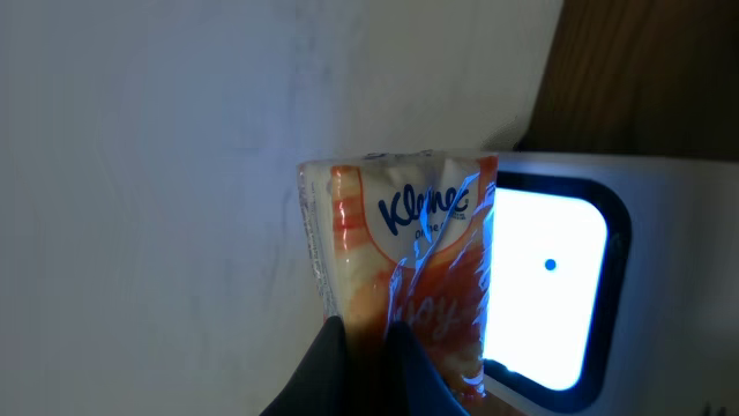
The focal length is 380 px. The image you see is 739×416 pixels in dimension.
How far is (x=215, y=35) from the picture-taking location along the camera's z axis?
0.175 meters

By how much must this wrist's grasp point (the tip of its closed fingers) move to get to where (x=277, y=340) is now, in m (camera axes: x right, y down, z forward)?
(-0.059, 0.049, 0.139)

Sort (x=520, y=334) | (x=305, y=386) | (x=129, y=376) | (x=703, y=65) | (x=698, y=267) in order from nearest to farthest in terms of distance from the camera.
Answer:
1. (x=305, y=386)
2. (x=698, y=267)
3. (x=520, y=334)
4. (x=703, y=65)
5. (x=129, y=376)

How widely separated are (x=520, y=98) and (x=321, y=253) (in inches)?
7.52

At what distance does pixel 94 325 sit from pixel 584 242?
0.238m

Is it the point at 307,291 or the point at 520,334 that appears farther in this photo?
the point at 307,291

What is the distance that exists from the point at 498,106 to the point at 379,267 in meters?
0.181

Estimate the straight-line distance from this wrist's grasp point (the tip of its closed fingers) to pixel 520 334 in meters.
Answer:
0.060

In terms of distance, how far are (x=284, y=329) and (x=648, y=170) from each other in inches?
8.04

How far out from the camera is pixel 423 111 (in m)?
0.215

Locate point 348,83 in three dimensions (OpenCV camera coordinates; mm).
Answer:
(-13, -66, 199)

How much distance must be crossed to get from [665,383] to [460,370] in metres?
0.055

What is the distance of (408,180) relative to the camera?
80 mm

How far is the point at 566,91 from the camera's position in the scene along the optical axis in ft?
0.696

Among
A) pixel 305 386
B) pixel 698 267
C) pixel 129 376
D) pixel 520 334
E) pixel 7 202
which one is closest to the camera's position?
pixel 305 386

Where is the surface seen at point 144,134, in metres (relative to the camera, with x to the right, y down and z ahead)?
(-0.110, -0.036, 0.180)

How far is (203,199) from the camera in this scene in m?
0.196

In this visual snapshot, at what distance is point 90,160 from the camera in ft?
0.580

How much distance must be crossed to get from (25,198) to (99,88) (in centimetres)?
6.4

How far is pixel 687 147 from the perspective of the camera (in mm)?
151

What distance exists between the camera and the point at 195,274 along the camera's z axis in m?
0.207

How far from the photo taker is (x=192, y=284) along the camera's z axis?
20.8 cm

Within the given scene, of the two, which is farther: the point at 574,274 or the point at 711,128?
the point at 711,128

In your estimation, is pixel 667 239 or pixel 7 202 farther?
pixel 7 202

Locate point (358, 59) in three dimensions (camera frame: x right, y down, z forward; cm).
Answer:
(-0.7, -7.8, 19.6)

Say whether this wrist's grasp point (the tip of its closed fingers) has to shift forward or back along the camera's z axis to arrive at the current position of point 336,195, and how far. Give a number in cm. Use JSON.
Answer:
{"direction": "back", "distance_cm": 1.8}

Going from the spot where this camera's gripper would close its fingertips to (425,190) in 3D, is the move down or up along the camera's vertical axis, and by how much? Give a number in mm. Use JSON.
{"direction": "up", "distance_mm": 38}
